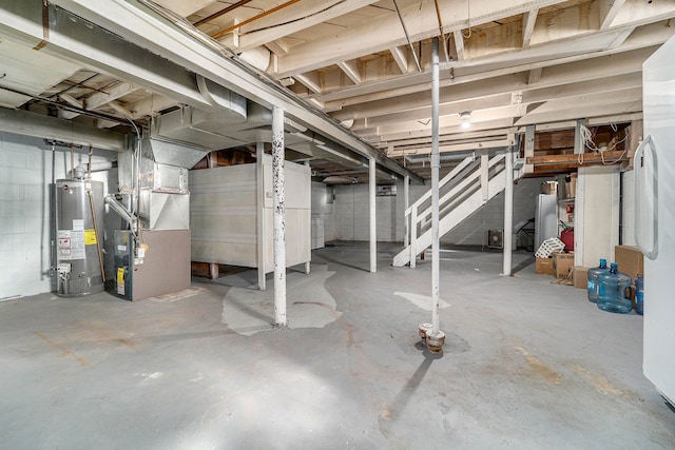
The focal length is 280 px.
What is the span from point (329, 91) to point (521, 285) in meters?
3.83

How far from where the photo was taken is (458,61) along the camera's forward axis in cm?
219

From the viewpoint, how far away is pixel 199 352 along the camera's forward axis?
215 cm

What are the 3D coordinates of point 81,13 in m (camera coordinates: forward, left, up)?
(1.41, 1.30, 1.07)

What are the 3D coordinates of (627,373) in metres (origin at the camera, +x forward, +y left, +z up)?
(1.84, -1.92, -0.99)

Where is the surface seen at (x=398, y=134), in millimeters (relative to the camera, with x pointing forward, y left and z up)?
(4301, -940, 1406)

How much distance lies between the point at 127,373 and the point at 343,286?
269cm

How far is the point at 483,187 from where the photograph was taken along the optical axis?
5055 mm

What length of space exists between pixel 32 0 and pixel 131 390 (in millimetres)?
2223

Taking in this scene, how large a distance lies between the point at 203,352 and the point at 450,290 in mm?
3115

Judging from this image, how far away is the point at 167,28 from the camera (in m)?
1.67

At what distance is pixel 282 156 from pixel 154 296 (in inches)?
101

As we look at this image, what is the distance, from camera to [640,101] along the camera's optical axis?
10.3ft

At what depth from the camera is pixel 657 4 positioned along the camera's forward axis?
1702 mm

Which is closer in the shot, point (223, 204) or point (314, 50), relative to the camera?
point (314, 50)

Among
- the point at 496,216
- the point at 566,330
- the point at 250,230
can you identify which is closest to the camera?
the point at 566,330

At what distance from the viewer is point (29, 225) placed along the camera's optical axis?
11.8 ft

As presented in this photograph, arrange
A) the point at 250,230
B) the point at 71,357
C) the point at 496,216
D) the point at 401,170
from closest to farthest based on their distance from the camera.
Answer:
the point at 71,357 → the point at 250,230 → the point at 401,170 → the point at 496,216

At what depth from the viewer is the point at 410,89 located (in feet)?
8.83

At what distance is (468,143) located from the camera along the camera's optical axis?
15.6 ft

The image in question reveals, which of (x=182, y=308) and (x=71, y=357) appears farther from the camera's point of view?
(x=182, y=308)

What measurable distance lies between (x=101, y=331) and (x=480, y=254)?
24.4ft

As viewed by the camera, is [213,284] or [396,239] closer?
[213,284]
